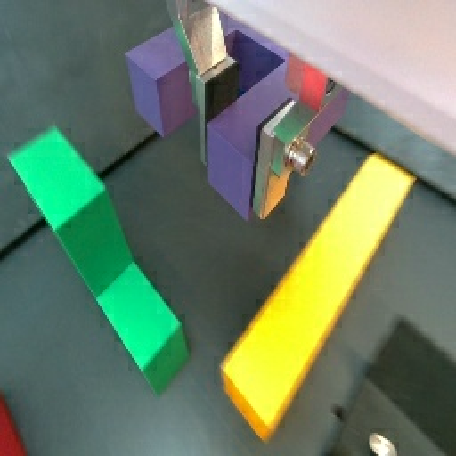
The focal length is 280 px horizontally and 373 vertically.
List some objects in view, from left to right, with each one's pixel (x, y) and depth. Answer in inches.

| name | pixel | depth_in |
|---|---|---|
| green zigzag block | [77, 205] | 5.7 |
| yellow rectangular block | [264, 371] | 6.5 |

